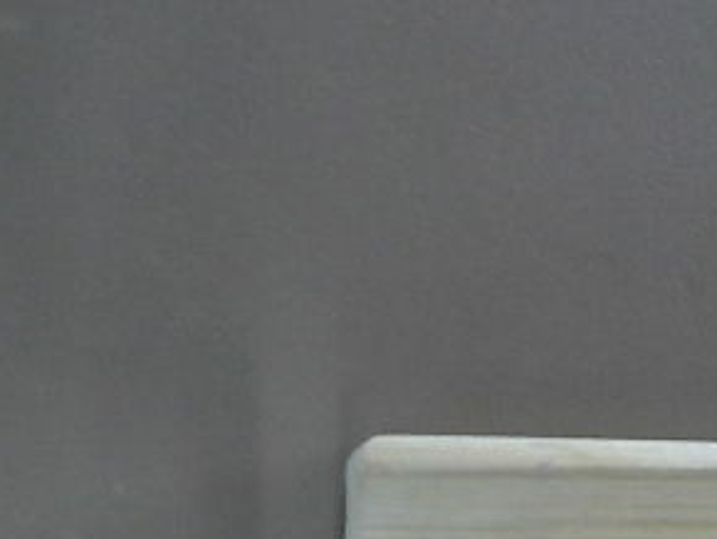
Camera-to-point column 522, row 40 range? Answer: approximately 20.5 centimeters
How far back from the lens is point column 248, row 404? Answer: approximately 21.3 centimeters
Could you estimate how far point column 161, row 463 is from the camera? Answer: approximately 21.6 centimeters
How far is point column 53, row 391 to point column 255, row 216? Answer: approximately 4.9 centimeters
What depth does the camera see point column 53, row 391 at? Answer: approximately 22.0 centimeters
